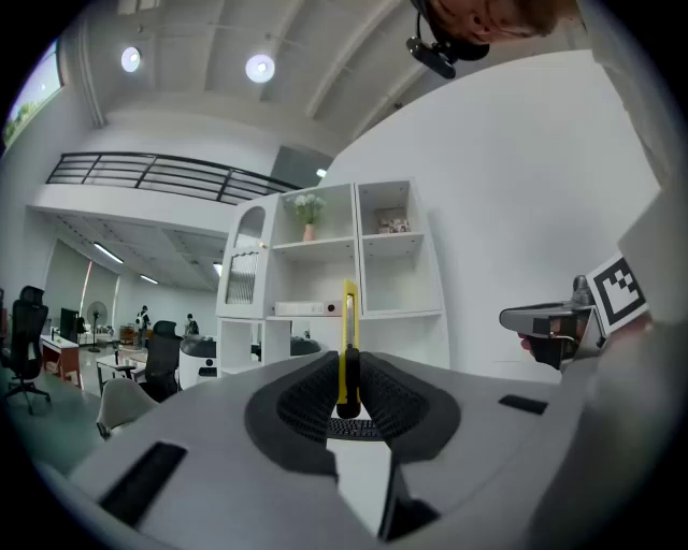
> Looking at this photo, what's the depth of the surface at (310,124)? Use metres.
3.365
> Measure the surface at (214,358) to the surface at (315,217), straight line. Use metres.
1.208
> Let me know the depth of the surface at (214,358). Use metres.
0.905
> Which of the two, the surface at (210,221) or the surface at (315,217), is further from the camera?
surface at (210,221)
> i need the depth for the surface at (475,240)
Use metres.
0.649
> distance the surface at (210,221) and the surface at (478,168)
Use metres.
2.796
